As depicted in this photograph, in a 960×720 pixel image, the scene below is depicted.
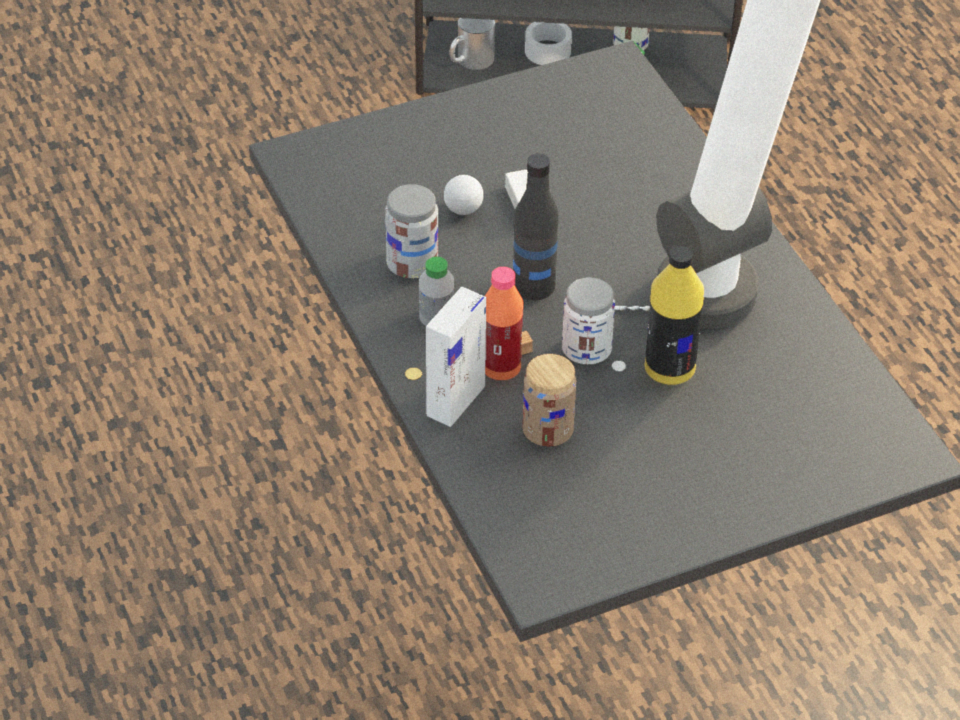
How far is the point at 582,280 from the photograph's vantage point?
3.07 metres

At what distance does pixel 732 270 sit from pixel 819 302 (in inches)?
5.92

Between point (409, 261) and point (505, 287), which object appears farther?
point (409, 261)

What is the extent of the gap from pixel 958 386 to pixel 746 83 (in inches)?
63.22

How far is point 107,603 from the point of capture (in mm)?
3905

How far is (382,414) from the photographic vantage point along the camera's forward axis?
4214mm

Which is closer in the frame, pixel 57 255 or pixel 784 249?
pixel 784 249

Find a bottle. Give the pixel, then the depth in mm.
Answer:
[434, 288], 3101 mm

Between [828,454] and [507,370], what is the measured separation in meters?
0.44

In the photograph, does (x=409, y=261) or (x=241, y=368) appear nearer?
(x=409, y=261)

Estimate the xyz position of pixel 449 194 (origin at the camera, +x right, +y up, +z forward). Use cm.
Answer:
(-4.4, 23.7, 328.0)

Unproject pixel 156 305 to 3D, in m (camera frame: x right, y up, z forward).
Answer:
(-0.621, 0.105, 4.405)

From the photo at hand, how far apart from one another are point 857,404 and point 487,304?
1.688 feet

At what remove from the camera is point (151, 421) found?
4.20 metres

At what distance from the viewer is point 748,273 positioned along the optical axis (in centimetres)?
318.4

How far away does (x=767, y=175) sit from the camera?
4.68 meters

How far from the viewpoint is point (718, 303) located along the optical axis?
3.14m

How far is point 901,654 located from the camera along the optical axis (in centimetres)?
384.7
